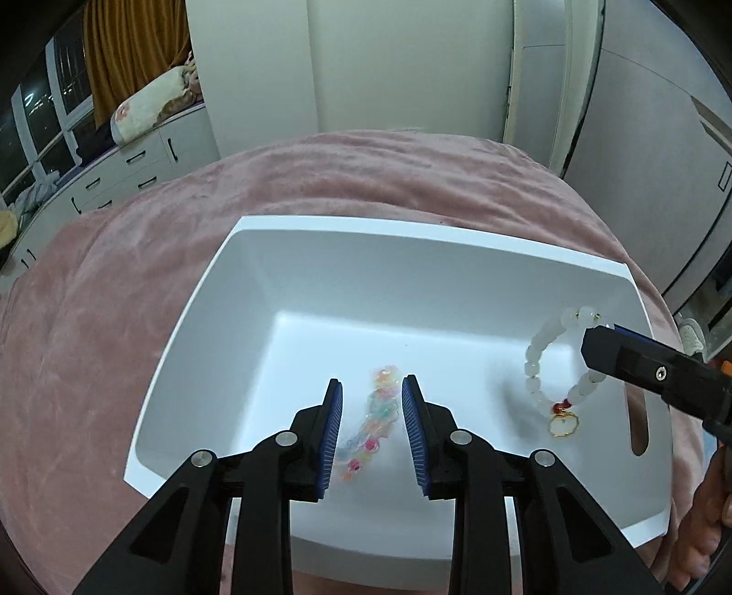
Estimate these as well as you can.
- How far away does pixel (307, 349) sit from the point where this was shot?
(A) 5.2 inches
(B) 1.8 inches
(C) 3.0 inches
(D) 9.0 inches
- D
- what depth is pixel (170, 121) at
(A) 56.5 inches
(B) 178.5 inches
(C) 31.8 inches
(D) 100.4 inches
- C
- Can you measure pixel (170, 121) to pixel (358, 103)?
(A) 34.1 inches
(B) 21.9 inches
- A
